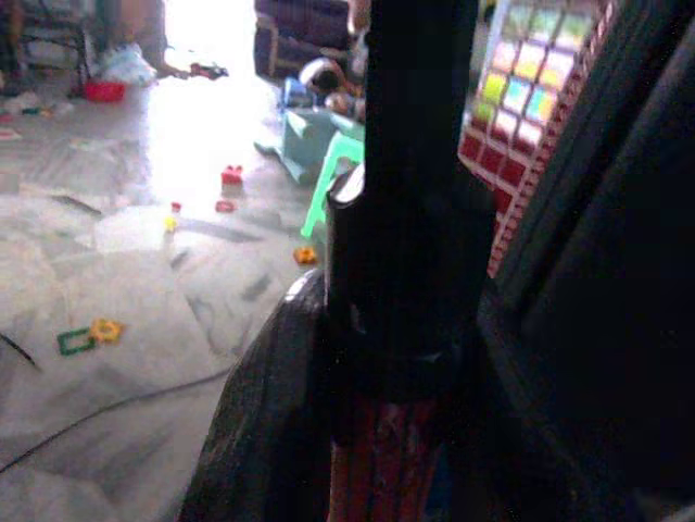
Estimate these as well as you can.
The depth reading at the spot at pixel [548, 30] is 63.3 cm.
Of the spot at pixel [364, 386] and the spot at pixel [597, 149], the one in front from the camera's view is the spot at pixel [364, 386].
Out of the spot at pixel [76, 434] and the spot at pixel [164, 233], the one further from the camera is the spot at pixel [164, 233].
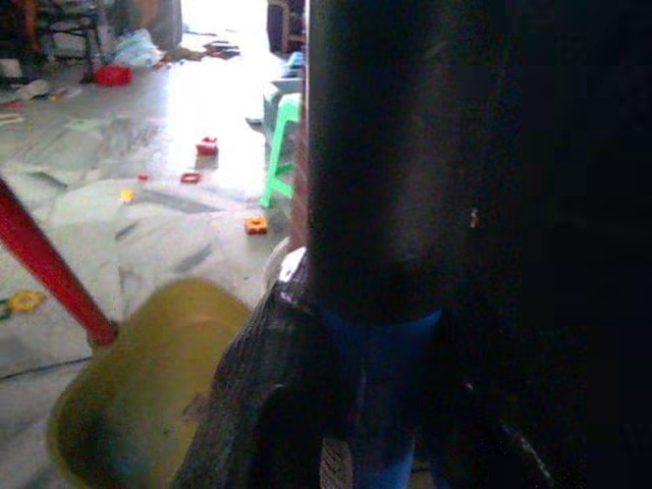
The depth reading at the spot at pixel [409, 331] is 6.5 cm.
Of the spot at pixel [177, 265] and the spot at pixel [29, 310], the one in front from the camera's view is the spot at pixel [29, 310].
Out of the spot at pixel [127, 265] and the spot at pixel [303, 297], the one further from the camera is the spot at pixel [127, 265].
